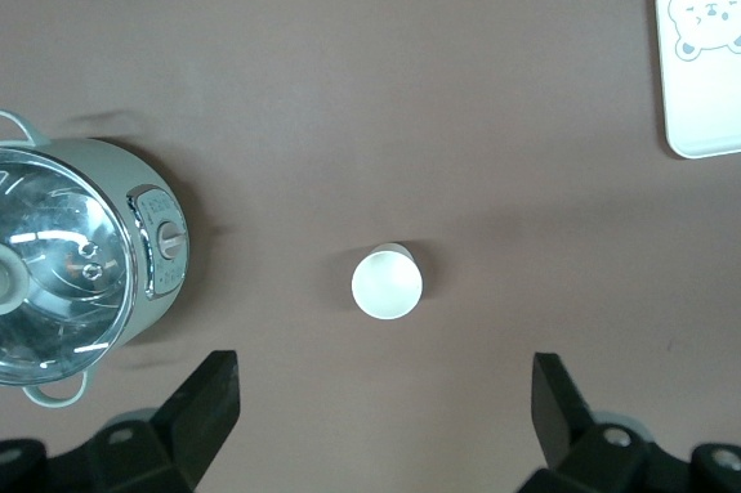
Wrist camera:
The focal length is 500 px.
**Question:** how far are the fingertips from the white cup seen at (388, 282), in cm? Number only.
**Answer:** 38.1

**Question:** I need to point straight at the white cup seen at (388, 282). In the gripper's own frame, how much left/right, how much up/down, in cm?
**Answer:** left: 2.1, down: 7.0

